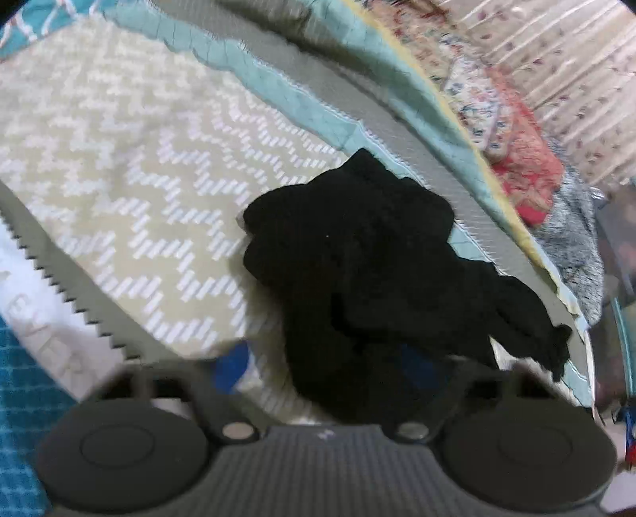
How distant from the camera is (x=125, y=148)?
0.17 metres

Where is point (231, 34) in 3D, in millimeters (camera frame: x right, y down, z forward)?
(-145, -365, 324)

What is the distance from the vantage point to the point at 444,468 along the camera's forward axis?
0.05 metres

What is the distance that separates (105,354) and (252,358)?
0.288 ft

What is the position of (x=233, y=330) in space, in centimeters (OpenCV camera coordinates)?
(-5.6, 3.5, 16.9)

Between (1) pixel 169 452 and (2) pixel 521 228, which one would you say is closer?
(1) pixel 169 452

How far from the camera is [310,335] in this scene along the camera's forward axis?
152 millimetres

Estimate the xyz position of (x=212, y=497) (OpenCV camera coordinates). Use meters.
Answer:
(-0.020, 0.040, 0.038)

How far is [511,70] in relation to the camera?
0.80 meters

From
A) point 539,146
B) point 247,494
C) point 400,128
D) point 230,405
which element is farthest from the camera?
point 539,146

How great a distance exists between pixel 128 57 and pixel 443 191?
0.47 meters

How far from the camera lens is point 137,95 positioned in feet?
0.66

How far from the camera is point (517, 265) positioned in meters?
0.47

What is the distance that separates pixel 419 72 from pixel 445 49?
0.675ft

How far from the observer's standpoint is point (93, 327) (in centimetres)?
12.1

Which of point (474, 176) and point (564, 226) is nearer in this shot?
point (474, 176)

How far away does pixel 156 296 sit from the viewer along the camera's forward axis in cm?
14.9

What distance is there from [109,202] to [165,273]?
65mm

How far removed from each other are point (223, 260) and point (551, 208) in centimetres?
74.4

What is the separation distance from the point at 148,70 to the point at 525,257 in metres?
0.71

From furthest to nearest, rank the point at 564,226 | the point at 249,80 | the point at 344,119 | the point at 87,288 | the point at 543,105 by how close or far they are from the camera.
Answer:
1. the point at 543,105
2. the point at 564,226
3. the point at 344,119
4. the point at 249,80
5. the point at 87,288

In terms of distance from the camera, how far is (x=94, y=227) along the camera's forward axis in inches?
5.47

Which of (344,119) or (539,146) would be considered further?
(539,146)
